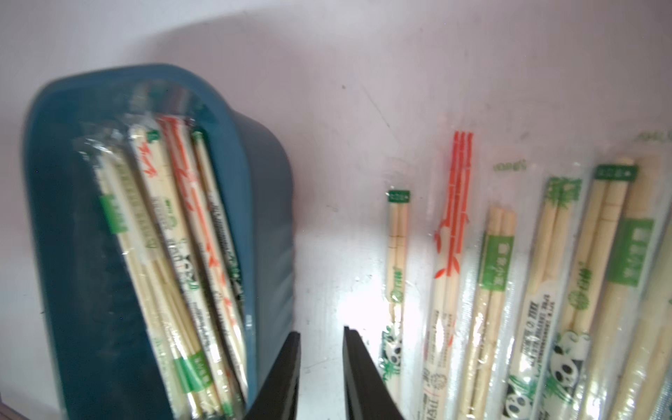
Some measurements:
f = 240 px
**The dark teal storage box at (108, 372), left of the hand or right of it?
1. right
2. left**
2.

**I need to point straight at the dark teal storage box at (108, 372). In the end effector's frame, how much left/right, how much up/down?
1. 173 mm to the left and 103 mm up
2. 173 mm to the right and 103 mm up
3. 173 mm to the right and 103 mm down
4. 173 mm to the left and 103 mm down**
4.

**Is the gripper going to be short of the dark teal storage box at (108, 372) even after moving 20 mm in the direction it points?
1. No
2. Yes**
2.

